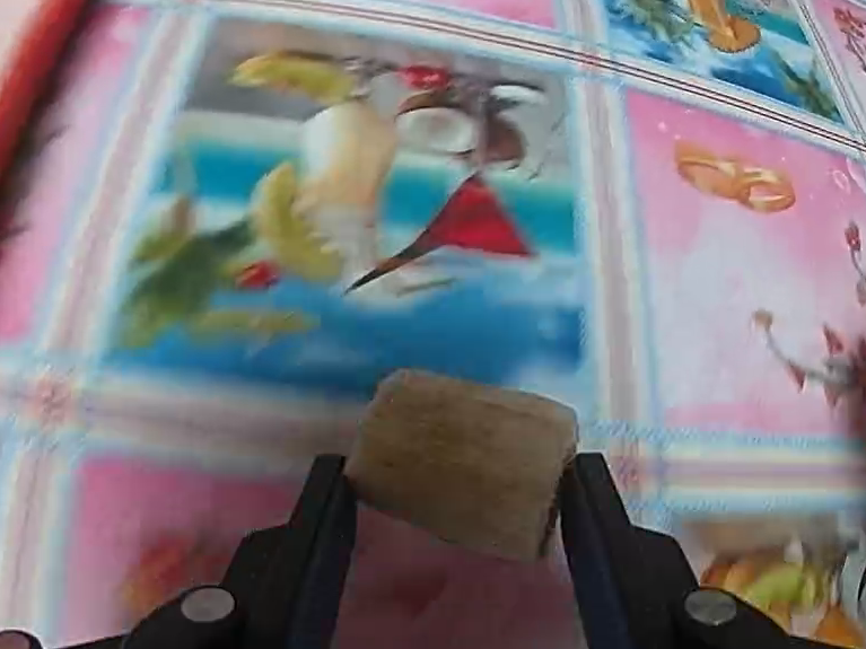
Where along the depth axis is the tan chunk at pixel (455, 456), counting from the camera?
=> Around 0.101 metres.
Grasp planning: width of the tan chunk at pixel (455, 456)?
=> Around 0.032 metres.
